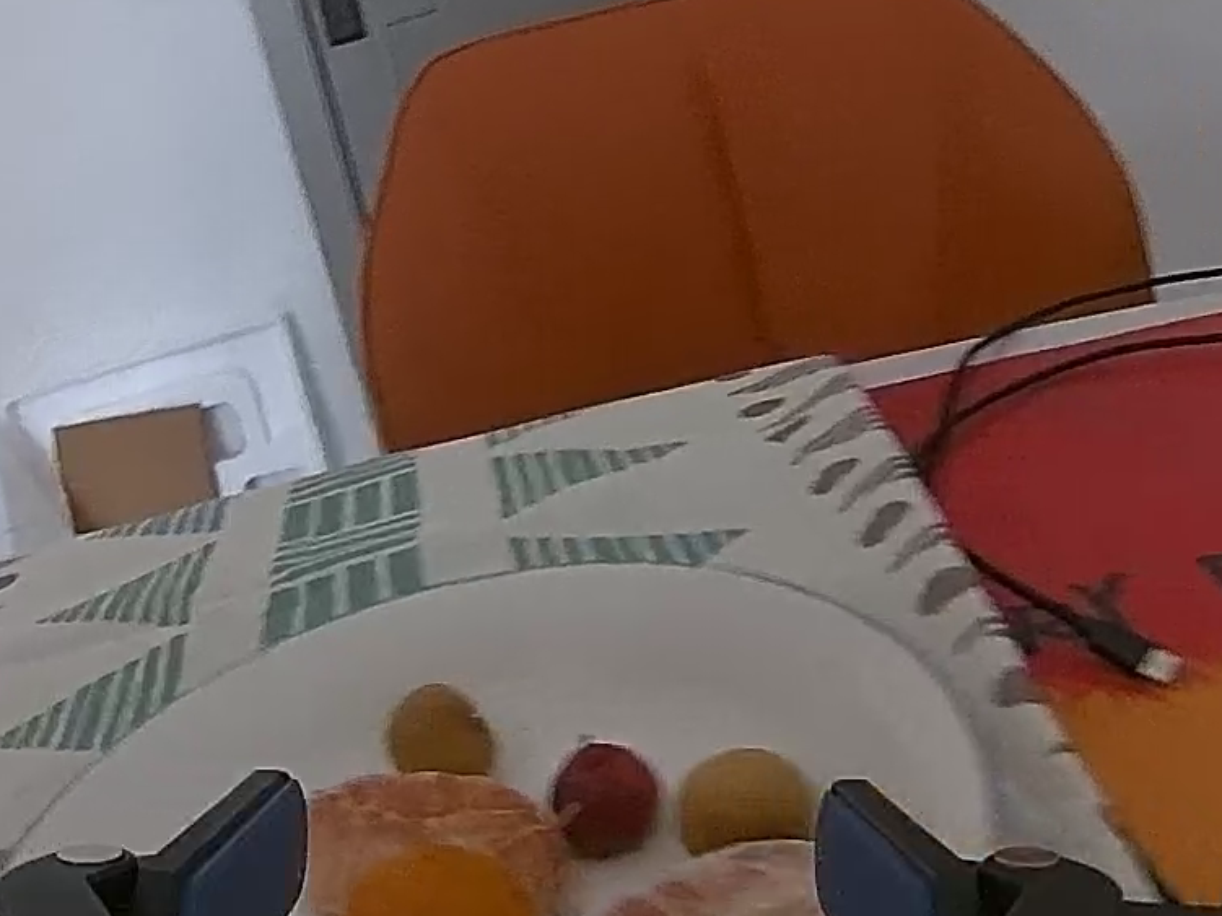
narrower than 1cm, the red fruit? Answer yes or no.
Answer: No
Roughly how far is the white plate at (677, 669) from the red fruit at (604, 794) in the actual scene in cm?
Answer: 4.1cm
